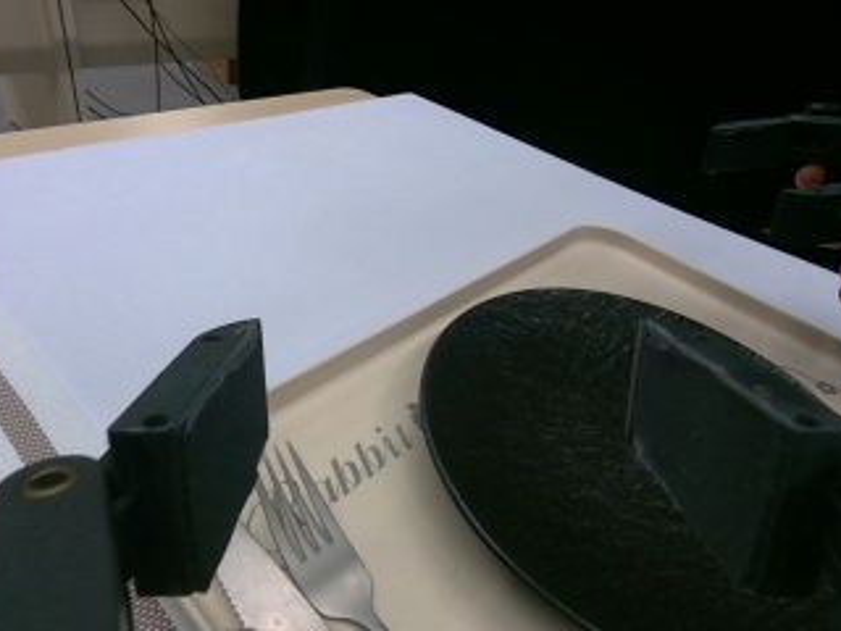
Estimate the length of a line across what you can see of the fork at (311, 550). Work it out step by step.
Physical span ≈ 2.3 cm
Edges: (288, 564), (342, 532)
Span in the image = √((342 − 288)² + (564 − 532)²) = 63 px
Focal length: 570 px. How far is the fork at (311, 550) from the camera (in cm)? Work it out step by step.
Depth = focal length × physical span / span in the image = 570 × 2.3 / 63 = 20.8 cm
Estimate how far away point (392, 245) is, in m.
0.399
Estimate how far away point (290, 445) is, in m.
0.245
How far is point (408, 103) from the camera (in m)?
0.660
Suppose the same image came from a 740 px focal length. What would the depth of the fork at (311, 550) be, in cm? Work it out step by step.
Depth = focal length × physical span / span in the image = 740 × 2.3 / 63 = 27.0 cm
